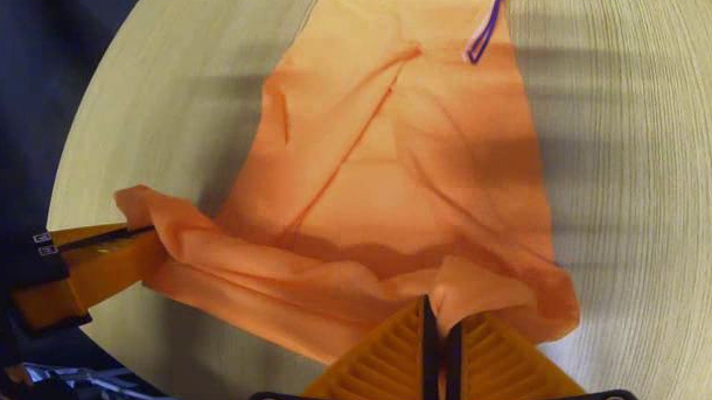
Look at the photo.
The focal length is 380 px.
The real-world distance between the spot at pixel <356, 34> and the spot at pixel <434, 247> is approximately 19.8 cm.
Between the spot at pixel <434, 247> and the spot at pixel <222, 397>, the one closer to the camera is the spot at pixel <434, 247>.
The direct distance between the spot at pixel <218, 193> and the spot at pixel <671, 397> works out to 36.4 cm.
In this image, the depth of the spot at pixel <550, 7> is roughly 23.2 cm.
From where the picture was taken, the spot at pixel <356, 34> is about 27.4 cm away.
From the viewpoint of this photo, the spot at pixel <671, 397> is 13.7 cm away.
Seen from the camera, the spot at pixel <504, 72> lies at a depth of 22.1 cm.
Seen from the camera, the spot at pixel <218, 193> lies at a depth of 29.5 cm.
